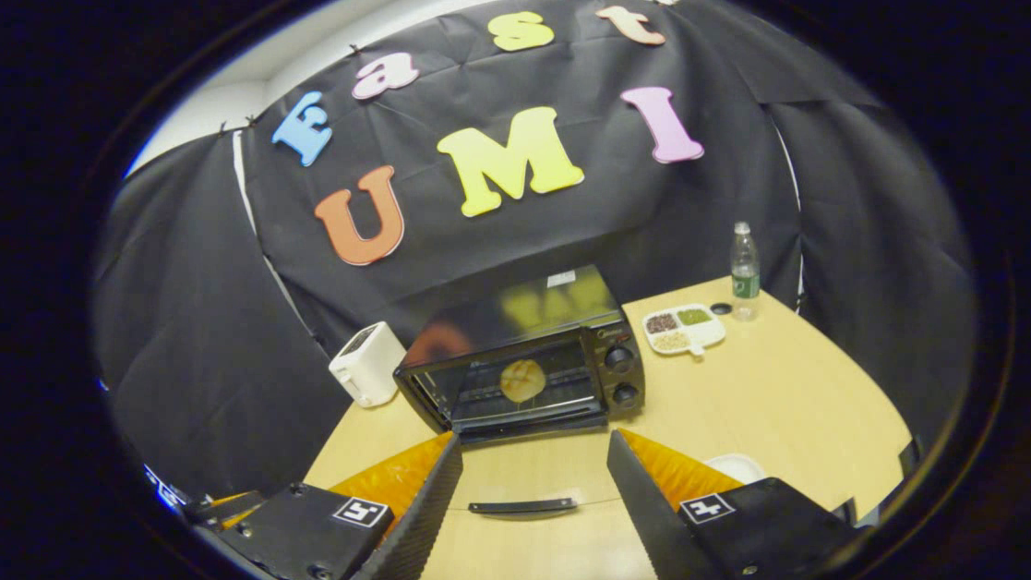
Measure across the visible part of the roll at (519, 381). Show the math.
Actual size ≈ 8.3 cm
Endpoints: (501, 391), (542, 370)
Size in pixels = √((542 - 501)² + (391 - 370)²) = 46 px
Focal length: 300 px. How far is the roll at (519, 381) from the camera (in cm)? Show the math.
Distance = focal length × actual size / size in pixels = 300 × 8.3 / 46 = 54.1 cm
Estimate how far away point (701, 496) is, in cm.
7.3
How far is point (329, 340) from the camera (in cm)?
91.4
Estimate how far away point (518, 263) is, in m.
0.821
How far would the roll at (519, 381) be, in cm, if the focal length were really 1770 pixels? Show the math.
Distance = focal length × actual size / size in pixels = 1770 × 8.3 / 46 = 319.4 cm
